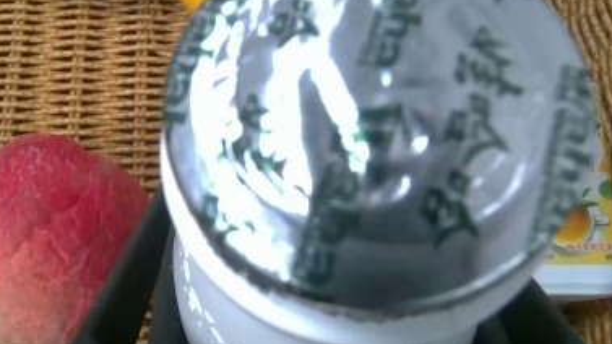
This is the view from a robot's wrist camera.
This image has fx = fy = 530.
Query: depth from camera for pixel (36,266)
Result: 13.1 cm
Query: Need depth of pixel (44,125) from the camera.
Result: 21.7 cm
Query: What's the distance to pixel (94,4) from the camera position?
Result: 23.7 cm
Query: How far is the peach @ (38,244) from where the picture was taken?
Result: 13.2 cm
Query: Am I right that pixel (33,322) is closer to the camera than the silver cap @ (369,156), or not? Reply YES or NO.
Result: NO
Query: Please tell me the depth of pixel (382,34) as seen from the camera.
Result: 6.5 cm
